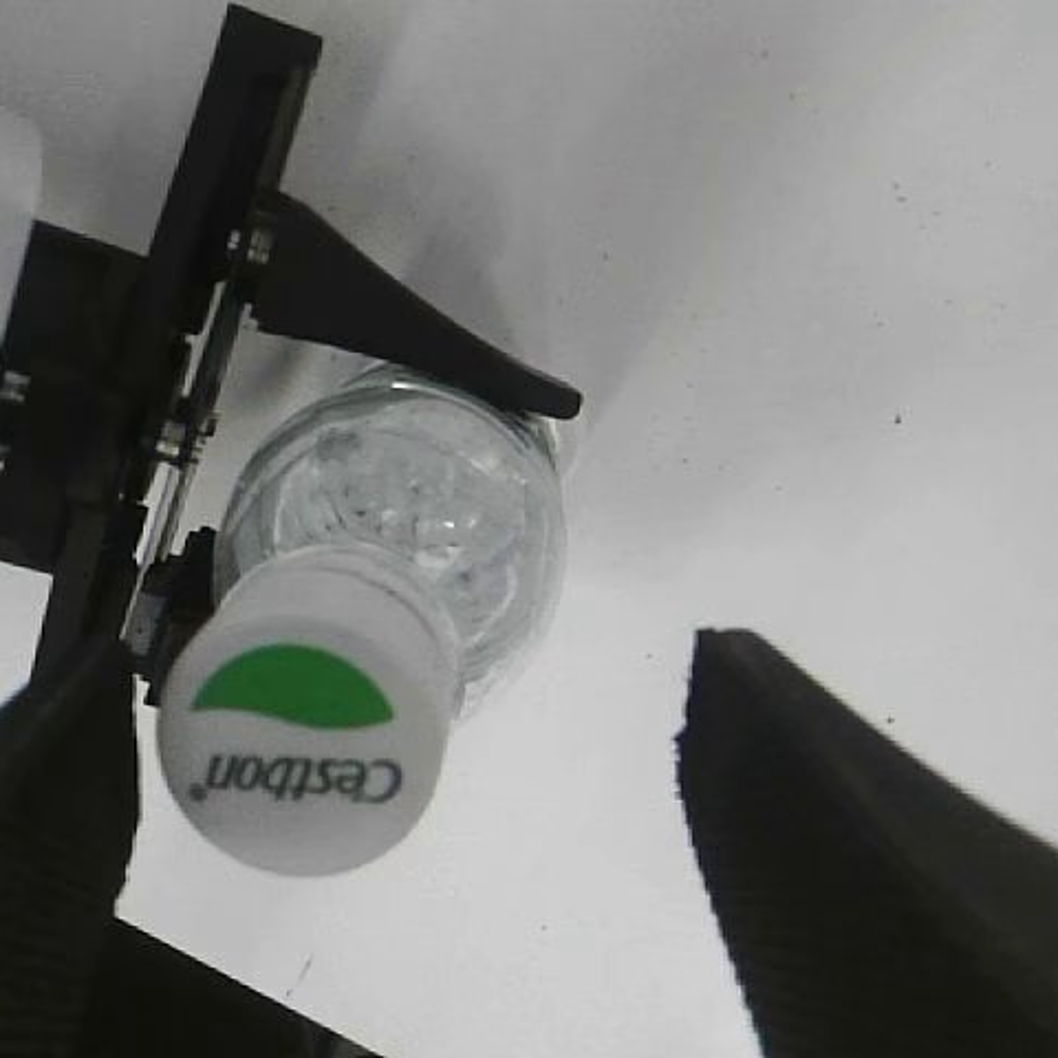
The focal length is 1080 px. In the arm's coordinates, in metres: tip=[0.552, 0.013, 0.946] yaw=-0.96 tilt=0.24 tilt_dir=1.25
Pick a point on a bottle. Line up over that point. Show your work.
Bottle: pixel (430, 552)
Where the gripper would land: (413, 714)
Gap right in the picture ≈ -0.005 m
Gap up in the picture ≈ 0.003 m
Picture right, in the arm's axes = (cos(yaw), sin(yaw)) = (cos(-0.96), sin(-0.96)) = (0.574, -0.819)
Picture up, in the arm's axes = (-sin(yaw), cos(yaw)) = (0.819, 0.574)
Move = gap right × picture right + gap up × picture up = -0.005 × (0.574, -0.819) + 0.003 × (0.819, 0.574) = (0.000, 0.006) m
Target = tip + move = (0.552, 0.013) + (0.000, 0.006) = (0.552, 0.019) m
Length of the move = √(0.000² + 0.006²) = 0.006 m
Lined up to begin with (within 0.02 m)? 0.006 < 0.02, so yes
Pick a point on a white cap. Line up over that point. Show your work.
White cap: pixel (309, 704)
Where the gripper would land: (413, 714)
Gap right in the picture ≈ -0.010 m
Gap up in the picture ≈ 0.005 m
Picture right, in the arm's axes = (cos(yaw), sin(yaw)) = (cos(-0.96), sin(-0.96)) = (0.574, -0.819)
Picture up, in the arm's axes = (-sin(yaw), cos(yaw)) = (0.819, 0.574)
Move = gap right × picture right + gap up × picture up = -0.010 × (0.574, -0.819) + 0.005 × (0.819, 0.574) = (-0.002, 0.011) m
Target = tip + move = (0.552, 0.013) + (-0.002, 0.011) = (0.550, 0.024) m
Length of the move = √((-0.002)² + 0.011²) = 0.011 m
Lined up to begin with (within 0.02 m)? 0.011 < 0.02, so yes
